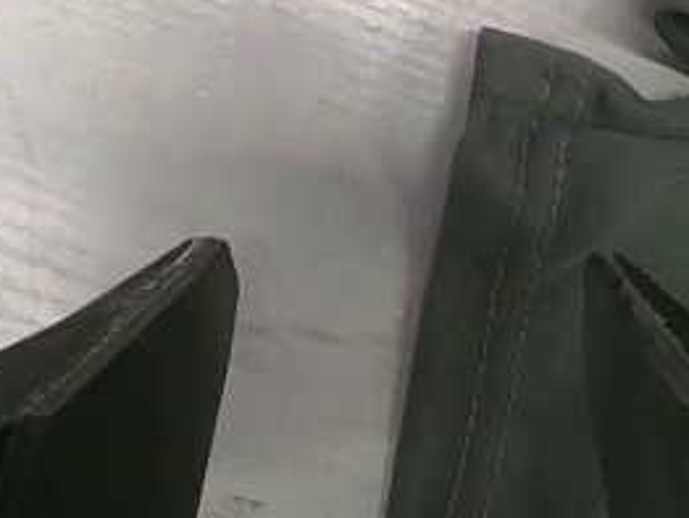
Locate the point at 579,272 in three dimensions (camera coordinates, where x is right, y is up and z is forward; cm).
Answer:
(4.0, -0.2, 17.4)

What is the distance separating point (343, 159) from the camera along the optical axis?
0.579 ft

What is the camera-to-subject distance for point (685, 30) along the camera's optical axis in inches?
6.37

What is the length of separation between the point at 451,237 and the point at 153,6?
0.204ft

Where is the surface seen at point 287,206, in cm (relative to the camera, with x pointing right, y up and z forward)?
(-0.9, 0.9, 17.7)

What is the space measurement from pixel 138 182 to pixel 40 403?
0.087 meters

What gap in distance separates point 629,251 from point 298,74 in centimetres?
6.3

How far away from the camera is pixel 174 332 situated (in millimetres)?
122

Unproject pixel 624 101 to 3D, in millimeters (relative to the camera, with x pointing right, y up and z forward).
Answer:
(46, 26, 164)

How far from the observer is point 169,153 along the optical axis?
17.4 centimetres

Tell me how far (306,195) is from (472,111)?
32 millimetres

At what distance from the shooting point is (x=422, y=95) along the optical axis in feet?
0.574

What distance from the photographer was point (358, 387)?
186mm

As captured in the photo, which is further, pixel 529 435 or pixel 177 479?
pixel 529 435

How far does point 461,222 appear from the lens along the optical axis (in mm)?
174

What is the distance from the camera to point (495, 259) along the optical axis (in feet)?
0.574

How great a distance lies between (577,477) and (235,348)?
0.064 m

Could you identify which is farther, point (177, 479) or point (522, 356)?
point (522, 356)

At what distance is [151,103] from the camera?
0.564ft

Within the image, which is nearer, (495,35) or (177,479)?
(177,479)
